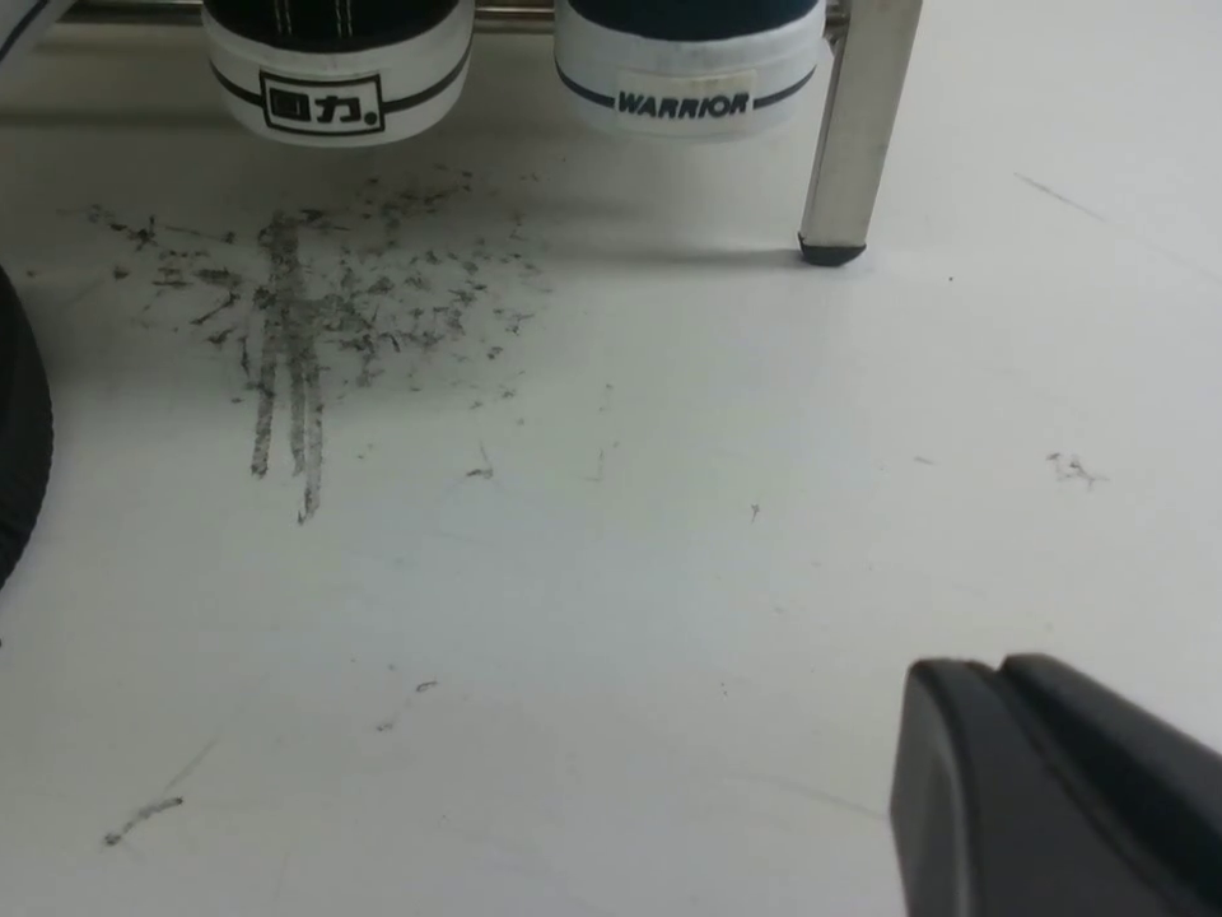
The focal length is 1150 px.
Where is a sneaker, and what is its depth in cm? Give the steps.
Pixel: (343, 71)
Endpoints: (214, 73), (466, 73)
Span in pixels = 466 - 214 = 252 px
True span ~ 6.6 cm
Distance from the camera = focal length * true span / span in pixels = 1150 * 6.6 / 252 = 30.1 cm
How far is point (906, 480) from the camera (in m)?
0.32
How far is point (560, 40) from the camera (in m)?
0.30
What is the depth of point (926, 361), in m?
0.36
